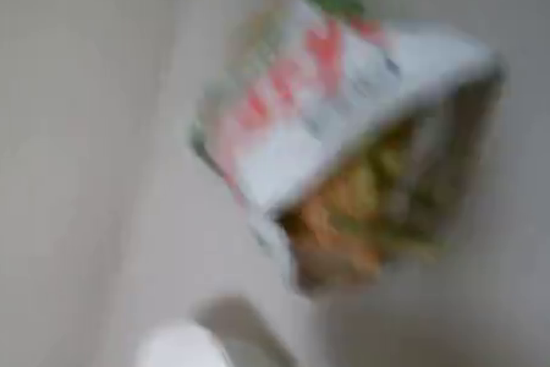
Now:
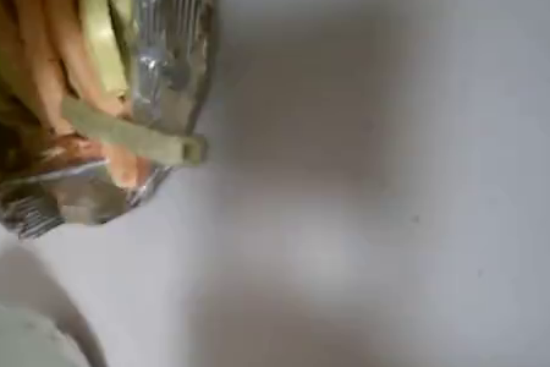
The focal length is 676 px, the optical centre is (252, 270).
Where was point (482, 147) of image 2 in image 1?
out of view
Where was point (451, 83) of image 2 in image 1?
out of view
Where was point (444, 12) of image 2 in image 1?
out of view
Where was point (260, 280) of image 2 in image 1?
[513, 326]
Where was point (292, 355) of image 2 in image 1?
out of view
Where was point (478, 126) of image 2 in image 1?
out of view
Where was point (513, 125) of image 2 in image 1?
out of view
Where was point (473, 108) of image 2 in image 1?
out of view
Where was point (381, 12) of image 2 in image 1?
out of view
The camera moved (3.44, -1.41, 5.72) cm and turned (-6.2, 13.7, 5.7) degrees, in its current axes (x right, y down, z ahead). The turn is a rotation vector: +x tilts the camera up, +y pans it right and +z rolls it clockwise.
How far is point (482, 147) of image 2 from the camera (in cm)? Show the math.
In image 1: out of view, so can't triangulate
Depth ≈ 12.3 cm
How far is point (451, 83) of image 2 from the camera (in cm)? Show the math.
In image 1: out of view, so can't triangulate
Depth ≈ 12.4 cm
